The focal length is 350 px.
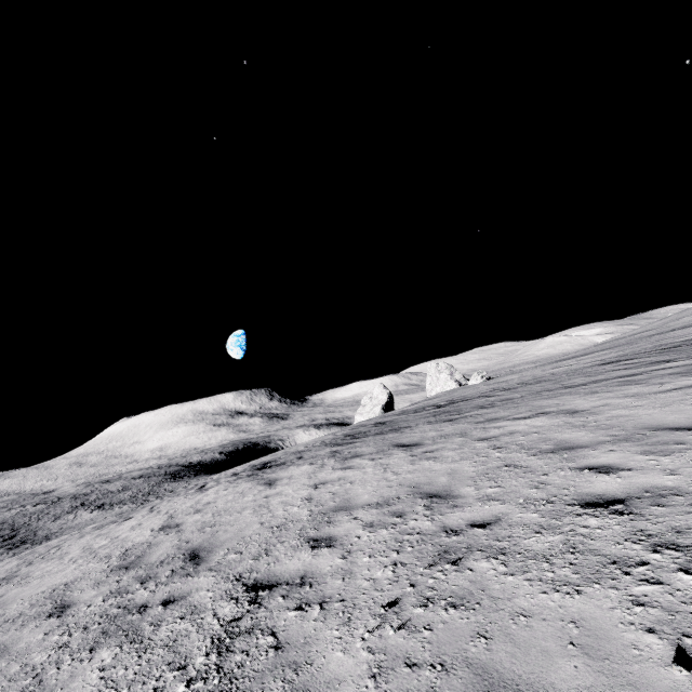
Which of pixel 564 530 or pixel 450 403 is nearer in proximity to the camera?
pixel 564 530

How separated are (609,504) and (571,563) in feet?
4.02

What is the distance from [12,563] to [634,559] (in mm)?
16250

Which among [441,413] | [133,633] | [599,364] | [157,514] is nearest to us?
[133,633]

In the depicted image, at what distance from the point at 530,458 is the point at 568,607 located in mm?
3619

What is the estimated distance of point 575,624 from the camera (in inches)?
98.1

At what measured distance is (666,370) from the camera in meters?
10.2

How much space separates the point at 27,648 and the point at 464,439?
326 inches

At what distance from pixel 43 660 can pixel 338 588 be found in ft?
11.6

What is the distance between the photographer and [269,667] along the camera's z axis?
112 inches

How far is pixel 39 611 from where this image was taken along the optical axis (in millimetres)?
5418

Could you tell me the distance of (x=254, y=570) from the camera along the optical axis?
185 inches

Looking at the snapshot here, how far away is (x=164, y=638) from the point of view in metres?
3.68

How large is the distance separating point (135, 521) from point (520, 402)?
43.0 ft

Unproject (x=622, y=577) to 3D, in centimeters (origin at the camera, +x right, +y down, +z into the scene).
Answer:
(224, 188, 281)

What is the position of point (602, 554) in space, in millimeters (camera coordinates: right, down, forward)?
(2337, 1894, 3148)

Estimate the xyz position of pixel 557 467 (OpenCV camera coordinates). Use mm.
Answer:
(3236, 1862, 5297)

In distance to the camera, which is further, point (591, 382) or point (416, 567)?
point (591, 382)

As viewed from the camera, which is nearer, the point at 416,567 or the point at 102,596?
the point at 416,567

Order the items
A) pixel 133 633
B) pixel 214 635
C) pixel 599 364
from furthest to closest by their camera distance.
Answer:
1. pixel 599 364
2. pixel 133 633
3. pixel 214 635

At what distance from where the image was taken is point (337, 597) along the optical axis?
3.58 metres

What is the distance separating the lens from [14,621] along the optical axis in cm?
528

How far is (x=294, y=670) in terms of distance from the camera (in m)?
2.75
